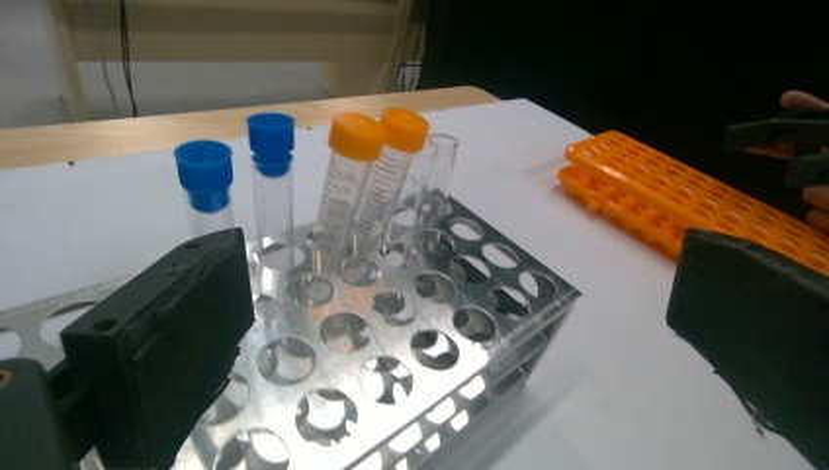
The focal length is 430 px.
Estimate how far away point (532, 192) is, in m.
0.433
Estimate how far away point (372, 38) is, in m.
1.747
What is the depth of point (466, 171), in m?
0.437
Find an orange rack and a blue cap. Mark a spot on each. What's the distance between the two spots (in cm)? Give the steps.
Orange rack: at (646, 190), depth ≈ 38.3 cm
Blue cap: at (202, 155), depth ≈ 12.6 cm
Offset in the image plane ≈ 27.6 cm
Depth offset = 38.3 - 12.6 = 25.7 cm
Total distance = √(offset in the image plane² + depth offset²) = √(27.6² + 25.7²) = 37.7 cm
